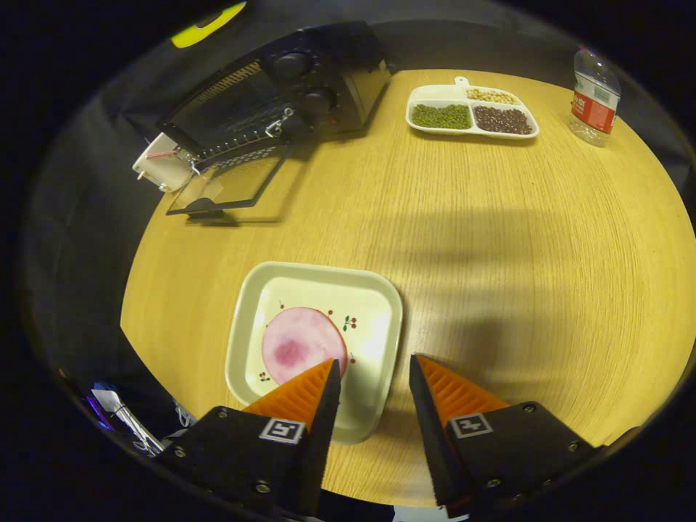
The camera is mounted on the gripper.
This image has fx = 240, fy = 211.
What distance is point (489,118) from the camera at? Use a full sentence.
Relative to the camera, point (489,118) sits at a depth of 6.9 inches.

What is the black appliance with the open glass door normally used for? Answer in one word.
Toasting

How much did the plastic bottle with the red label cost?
I can't tell the bottle's price from the photo.

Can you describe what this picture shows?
A gripper with orange-lined fingers reaches toward a pale tray holding a round pink item on a wooden table, with a black toaster oven, a divided dish and a plastic bottle farther back.

How far from the camera would you say the worktop at (483,231) is? Use a full sentence.
Looking through the camera, the worktop at (483,231) is about 6.0 inches away.

Work out whether the pink food at (301,344) or point (245,230) is the more distant one. Use a full sentence.
Checking the pink food at (301,344) against point (245,230), the farther from the camera turns out to be point (245,230).

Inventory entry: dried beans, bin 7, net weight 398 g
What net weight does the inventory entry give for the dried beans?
The entry gives a net weight of 398 g.

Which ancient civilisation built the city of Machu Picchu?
The Inca

